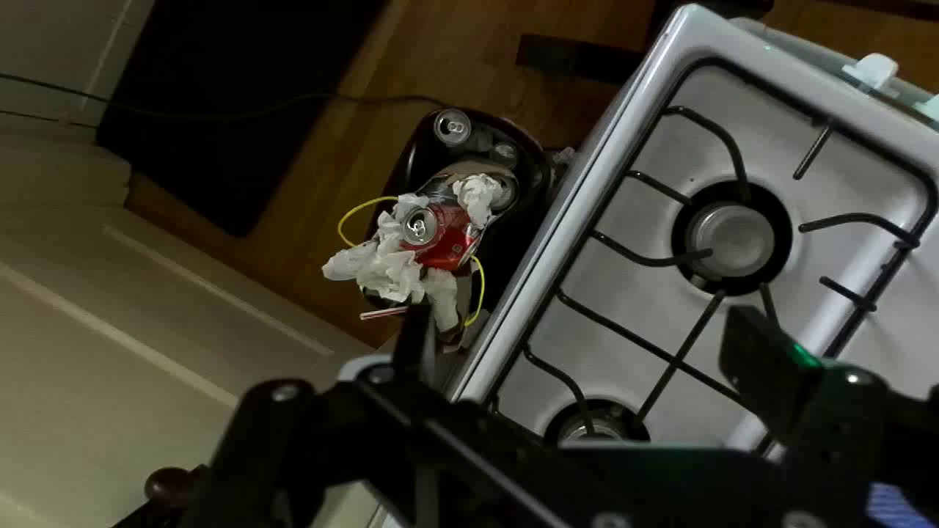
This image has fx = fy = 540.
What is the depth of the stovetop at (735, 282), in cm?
44.2
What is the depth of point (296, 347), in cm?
124.0
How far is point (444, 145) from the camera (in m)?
0.838
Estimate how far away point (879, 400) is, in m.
0.108
